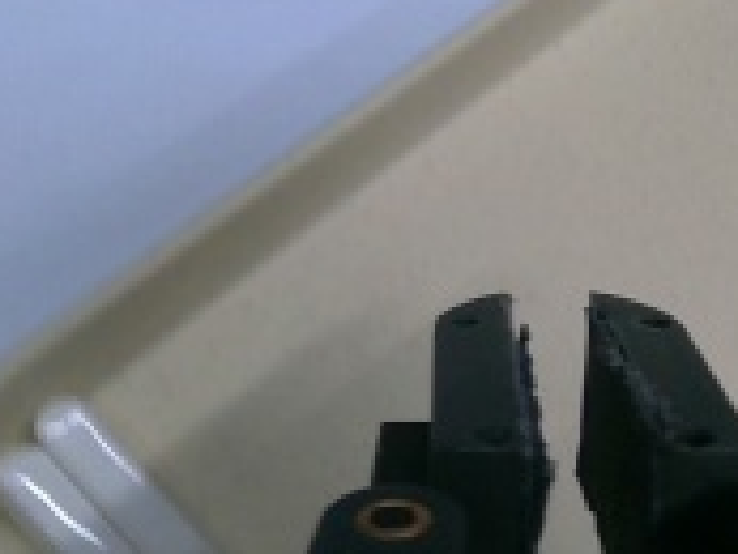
Depth estimate for the chopsticks at 100,496, please. Report lengths in centimetres.
=> Depth: 12.8 cm.
In this image, which is closer: the surface at 198,517 or the surface at 509,66?
=> That's the surface at 198,517.
Is the surface at 723,159 at less than 10 cm from the camera? Reply YES or NO.
=> NO
Say which is nearer to the lens: the surface at 454,500 or the surface at 432,83.
=> The surface at 454,500 is in front.
Roughly how much farther back than the surface at 565,526 is the surface at 603,44 in centimetres?
=> Around 4.6 cm, I think.
